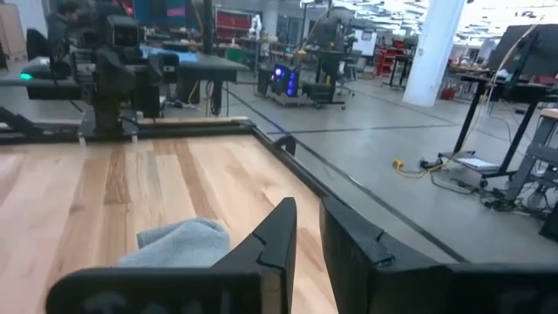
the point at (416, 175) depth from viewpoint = 293.3cm
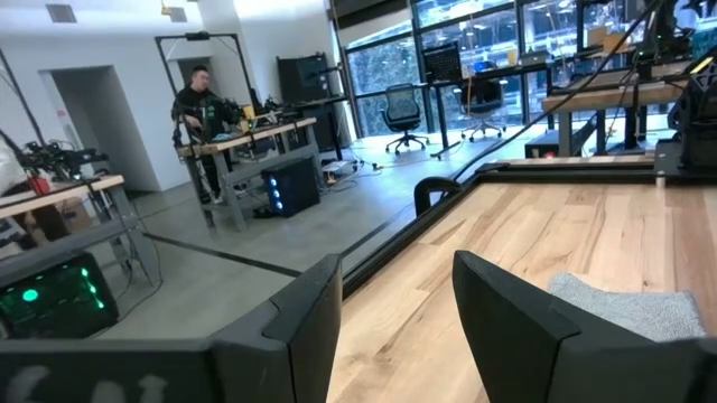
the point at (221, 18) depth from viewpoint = 436.6cm
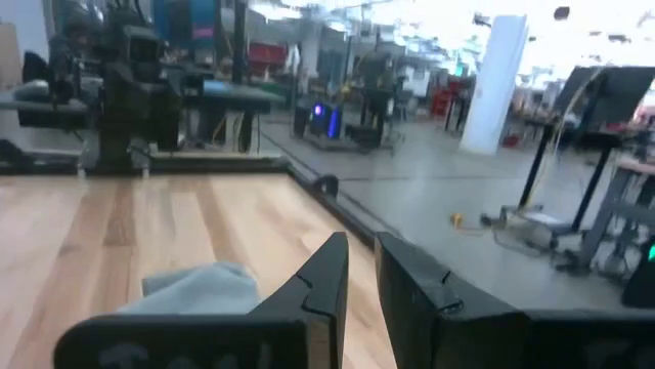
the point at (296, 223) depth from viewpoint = 57.1cm
